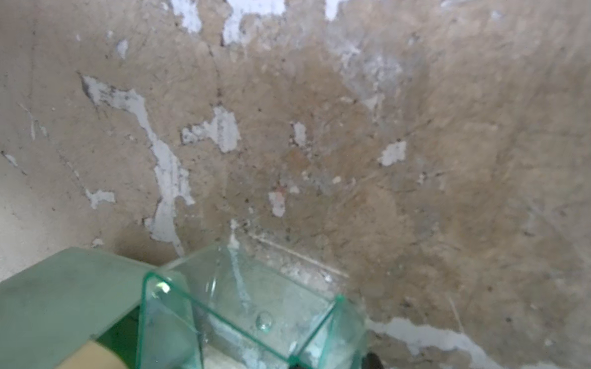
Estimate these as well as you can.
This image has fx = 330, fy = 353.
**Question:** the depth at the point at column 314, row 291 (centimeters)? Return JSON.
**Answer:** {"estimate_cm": 10.8}

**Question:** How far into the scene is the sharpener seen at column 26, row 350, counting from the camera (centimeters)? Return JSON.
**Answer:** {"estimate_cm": 9.3}

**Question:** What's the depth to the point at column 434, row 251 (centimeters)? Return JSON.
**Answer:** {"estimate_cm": 8.8}

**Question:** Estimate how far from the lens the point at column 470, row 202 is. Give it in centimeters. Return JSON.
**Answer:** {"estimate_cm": 8.1}

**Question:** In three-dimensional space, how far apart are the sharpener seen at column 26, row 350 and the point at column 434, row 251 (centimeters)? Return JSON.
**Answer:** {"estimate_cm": 10.8}

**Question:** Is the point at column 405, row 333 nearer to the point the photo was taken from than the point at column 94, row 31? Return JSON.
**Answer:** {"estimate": true}

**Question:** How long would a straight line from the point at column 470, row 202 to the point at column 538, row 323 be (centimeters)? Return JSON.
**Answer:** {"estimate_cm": 3.4}

